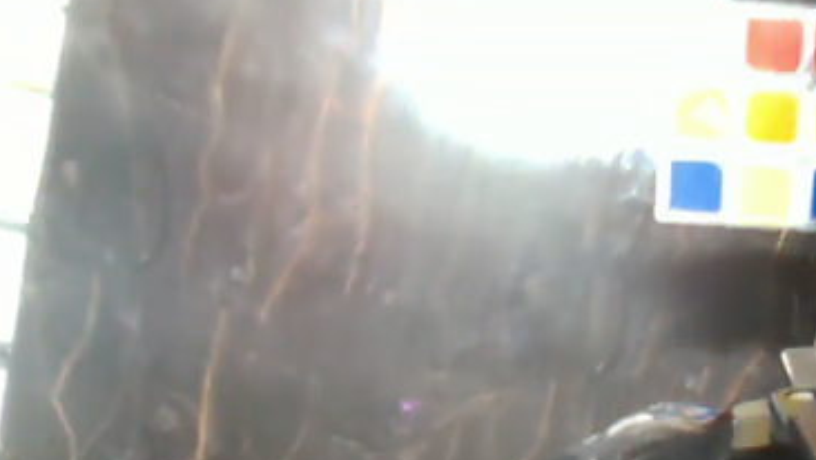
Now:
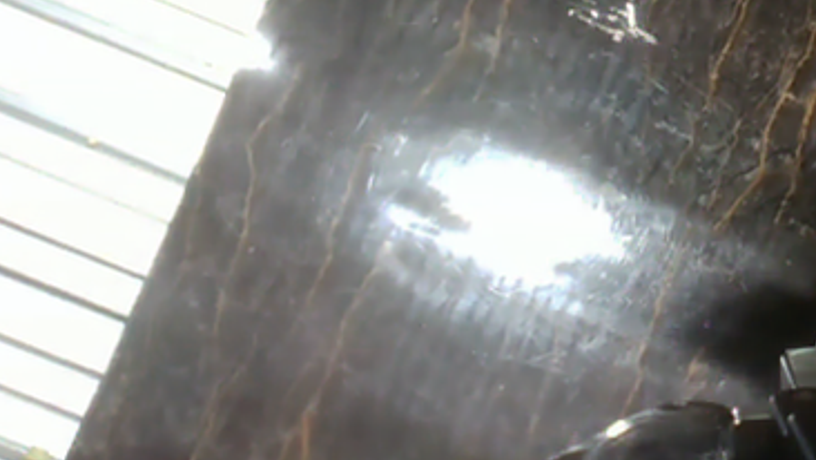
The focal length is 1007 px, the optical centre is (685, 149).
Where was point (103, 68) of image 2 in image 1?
out of view
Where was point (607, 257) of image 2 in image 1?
out of view
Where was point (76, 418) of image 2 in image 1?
[61, 7]
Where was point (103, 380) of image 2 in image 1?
out of view
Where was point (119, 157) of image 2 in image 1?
out of view
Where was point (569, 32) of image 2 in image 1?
out of view
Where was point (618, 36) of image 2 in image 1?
out of view
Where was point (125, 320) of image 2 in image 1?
out of view
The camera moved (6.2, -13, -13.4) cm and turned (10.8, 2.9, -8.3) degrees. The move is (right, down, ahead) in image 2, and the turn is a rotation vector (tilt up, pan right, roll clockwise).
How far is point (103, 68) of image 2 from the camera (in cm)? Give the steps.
Same point in image 1: out of view, so can't triangulate
Depth by eye ≈ 44.9 cm
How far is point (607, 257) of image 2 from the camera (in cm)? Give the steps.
Same point in image 1: out of view, so can't triangulate
Depth by eye ≈ 45.2 cm
